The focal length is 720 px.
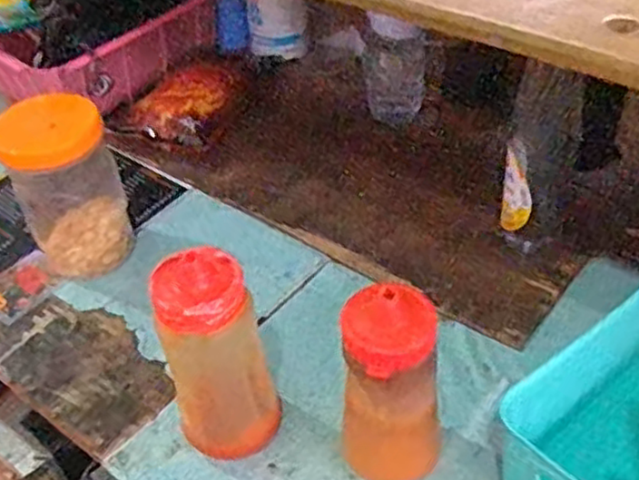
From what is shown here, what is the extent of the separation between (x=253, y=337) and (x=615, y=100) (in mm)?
504

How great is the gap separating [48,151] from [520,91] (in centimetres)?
50.3

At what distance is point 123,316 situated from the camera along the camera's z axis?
704 mm

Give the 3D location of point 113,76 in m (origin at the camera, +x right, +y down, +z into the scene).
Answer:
(-0.259, -0.206, 0.907)

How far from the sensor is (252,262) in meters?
0.722

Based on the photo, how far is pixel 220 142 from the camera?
864 mm

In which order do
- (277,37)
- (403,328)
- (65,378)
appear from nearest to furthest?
(403,328) → (65,378) → (277,37)

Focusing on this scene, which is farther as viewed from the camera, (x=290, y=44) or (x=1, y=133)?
(x=290, y=44)

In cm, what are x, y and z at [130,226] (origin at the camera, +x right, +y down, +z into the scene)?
(-19.8, -1.4, 75.1)

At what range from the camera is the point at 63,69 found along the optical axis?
0.860 metres

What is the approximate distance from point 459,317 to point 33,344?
0.403 metres

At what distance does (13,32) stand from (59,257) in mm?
345

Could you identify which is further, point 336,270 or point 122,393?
point 336,270

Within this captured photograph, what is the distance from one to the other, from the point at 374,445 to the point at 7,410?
68.1 centimetres

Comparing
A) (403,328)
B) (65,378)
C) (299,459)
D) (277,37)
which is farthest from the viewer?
(277,37)

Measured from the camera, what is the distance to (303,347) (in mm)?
658

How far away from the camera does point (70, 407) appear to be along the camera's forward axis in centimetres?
61.3

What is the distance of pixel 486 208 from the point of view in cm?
77.3

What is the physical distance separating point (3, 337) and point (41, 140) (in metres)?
0.195

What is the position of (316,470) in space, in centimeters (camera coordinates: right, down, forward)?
(-0.2, 18.1, 56.1)

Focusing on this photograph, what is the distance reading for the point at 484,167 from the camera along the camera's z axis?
811mm

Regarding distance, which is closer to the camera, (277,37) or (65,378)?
(65,378)

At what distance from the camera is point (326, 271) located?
0.726 m
